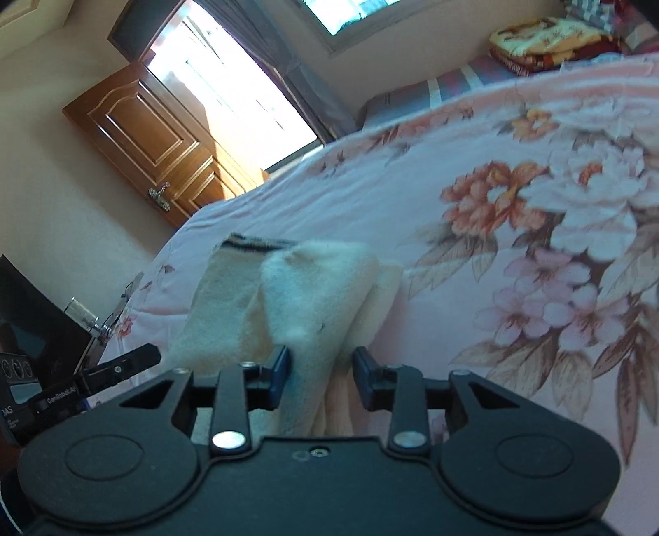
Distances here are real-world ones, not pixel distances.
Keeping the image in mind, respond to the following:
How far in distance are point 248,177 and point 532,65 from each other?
2157 mm

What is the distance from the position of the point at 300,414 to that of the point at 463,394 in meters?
0.07

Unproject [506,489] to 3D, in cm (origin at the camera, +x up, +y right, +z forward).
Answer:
(-3.7, 3.3, 3.8)

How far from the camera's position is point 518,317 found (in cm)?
14.3

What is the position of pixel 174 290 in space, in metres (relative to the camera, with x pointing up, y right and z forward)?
(-0.016, -0.263, 0.502)

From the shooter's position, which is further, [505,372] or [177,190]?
[177,190]

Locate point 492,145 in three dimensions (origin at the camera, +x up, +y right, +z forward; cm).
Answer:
(12.9, 16.3, 23.8)

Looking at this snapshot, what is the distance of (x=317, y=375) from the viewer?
129 millimetres

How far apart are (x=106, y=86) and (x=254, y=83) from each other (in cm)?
190.9

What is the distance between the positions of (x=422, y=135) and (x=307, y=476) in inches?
14.47

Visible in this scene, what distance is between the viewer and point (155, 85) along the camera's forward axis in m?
1.74

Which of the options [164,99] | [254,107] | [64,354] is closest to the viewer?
[64,354]

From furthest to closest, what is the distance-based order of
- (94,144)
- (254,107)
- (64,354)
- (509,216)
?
(254,107)
(94,144)
(64,354)
(509,216)

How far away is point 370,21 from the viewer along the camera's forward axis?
1262 mm

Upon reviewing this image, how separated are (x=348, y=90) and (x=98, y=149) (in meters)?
1.67

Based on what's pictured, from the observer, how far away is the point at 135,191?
5.752ft

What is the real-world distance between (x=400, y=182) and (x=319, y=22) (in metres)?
1.79

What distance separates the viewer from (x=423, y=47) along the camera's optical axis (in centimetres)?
126.2

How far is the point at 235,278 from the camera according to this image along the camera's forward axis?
0.26m

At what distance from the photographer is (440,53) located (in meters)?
1.25

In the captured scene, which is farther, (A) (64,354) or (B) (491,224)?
(A) (64,354)

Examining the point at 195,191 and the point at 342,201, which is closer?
the point at 342,201

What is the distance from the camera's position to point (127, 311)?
0.56 metres
